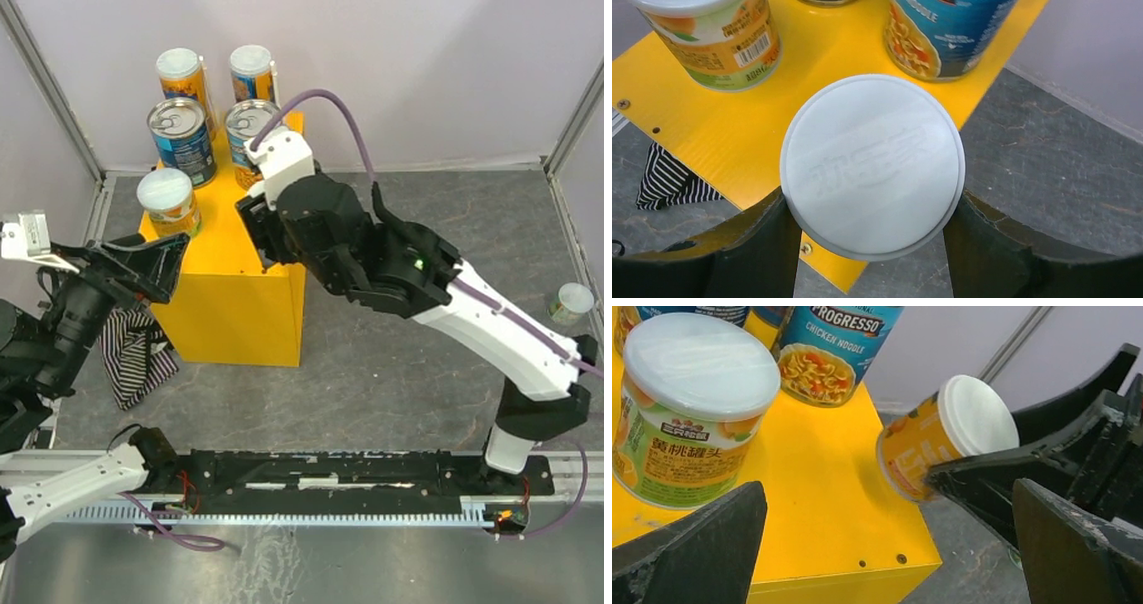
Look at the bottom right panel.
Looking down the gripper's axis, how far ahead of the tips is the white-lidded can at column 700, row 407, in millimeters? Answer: approx. 57 mm
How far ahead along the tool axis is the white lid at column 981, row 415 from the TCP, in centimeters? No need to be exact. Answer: approx. 10 cm
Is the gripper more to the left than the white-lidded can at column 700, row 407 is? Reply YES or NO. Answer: NO
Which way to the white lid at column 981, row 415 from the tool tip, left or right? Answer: right
